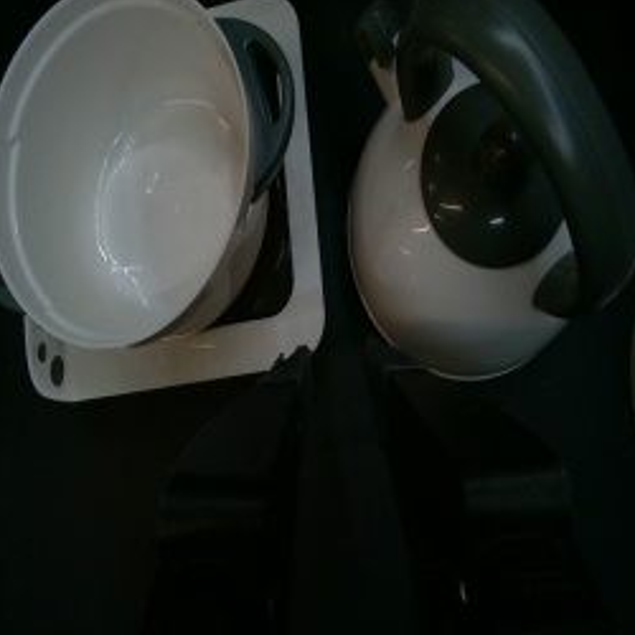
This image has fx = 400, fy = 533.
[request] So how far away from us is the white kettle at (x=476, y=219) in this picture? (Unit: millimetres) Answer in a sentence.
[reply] The white kettle at (x=476, y=219) has a depth from the camera of 149 millimeters.
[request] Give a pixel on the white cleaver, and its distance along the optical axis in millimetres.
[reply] I can't see the white cleaver here.
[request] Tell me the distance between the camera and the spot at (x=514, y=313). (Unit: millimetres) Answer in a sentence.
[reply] Seen from the camera, the spot at (x=514, y=313) lies at a depth of 159 millimeters.
